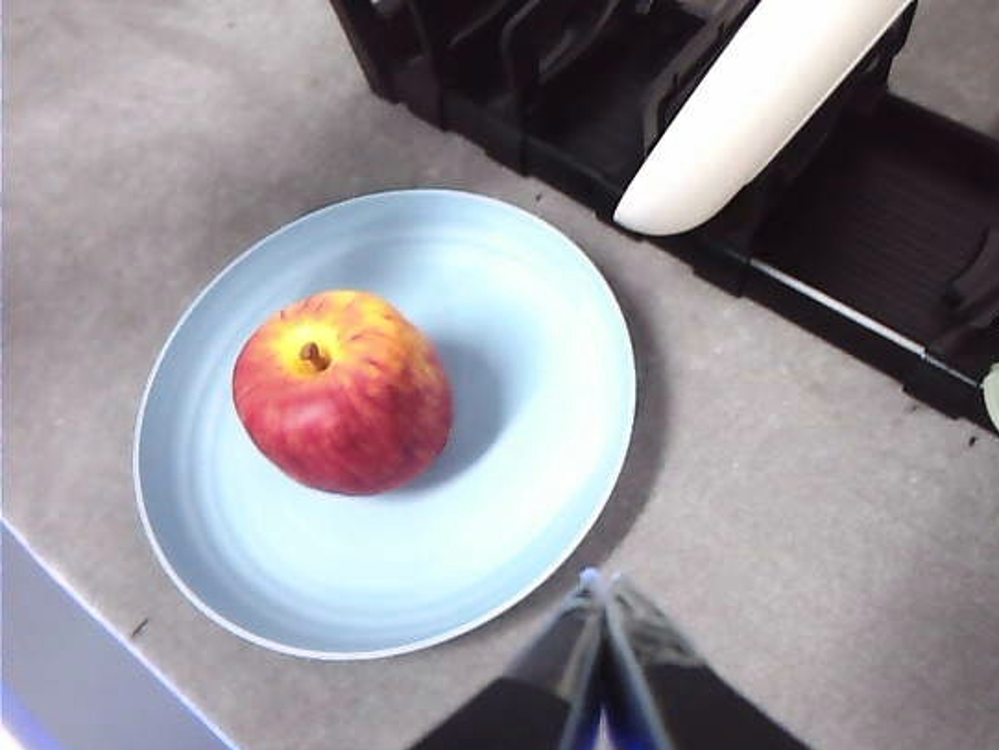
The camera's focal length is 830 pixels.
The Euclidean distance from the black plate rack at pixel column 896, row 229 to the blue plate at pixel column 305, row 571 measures 0.280 metres.
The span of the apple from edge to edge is 0.075 metres.
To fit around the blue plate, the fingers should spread 0.197 metres.
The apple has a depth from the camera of 0.276 metres.
